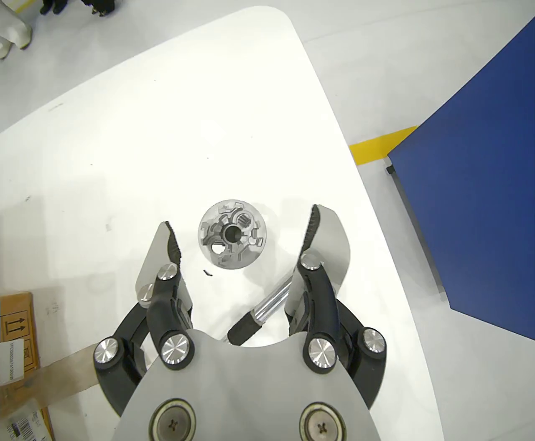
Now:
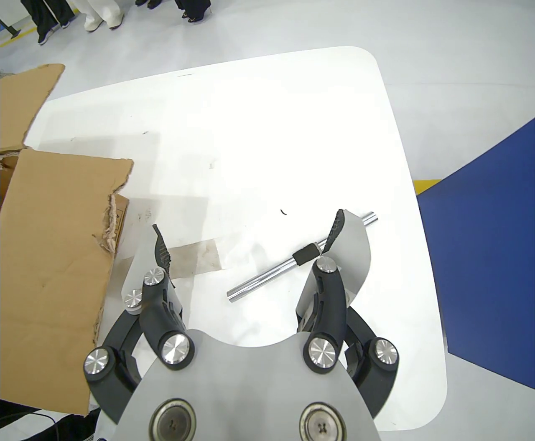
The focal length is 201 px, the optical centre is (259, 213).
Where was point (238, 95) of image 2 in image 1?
[120, 118]
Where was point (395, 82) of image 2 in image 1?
[342, 29]
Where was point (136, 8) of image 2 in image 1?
[42, 19]
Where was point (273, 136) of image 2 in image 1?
[175, 166]
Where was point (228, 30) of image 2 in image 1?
[145, 13]
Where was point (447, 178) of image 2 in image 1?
[417, 132]
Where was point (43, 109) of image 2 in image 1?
out of view
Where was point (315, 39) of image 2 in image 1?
[244, 0]
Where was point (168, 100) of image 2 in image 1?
[42, 147]
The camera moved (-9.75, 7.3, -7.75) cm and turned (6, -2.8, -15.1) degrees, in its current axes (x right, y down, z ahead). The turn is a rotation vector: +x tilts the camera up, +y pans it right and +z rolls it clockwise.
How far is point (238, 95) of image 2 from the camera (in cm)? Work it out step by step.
In image 1: (120, 118)
Lens distortion: small
Corrected for the turn = (120, 118) rotated by (-6, 2.8, 15.1) degrees = (165, 116)
Parallax in x = 165 − 238 = -73 px
Pixels from centre = 165 − 259 = -94 px
Depth = (focal length × move right − pixels from centre × move ahead) / parallax = (201 × (-9.75) − (-94) × (-7.75)) / (-73) = (-1959.75 − 728.5) / (-73) = -2688.25 / (-73) = 36.8 cm
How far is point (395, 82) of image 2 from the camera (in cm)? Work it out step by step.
In image 1: (342, 29)
Lens distortion: too large to triangulate
Depth by eye ≈ 111.2 cm
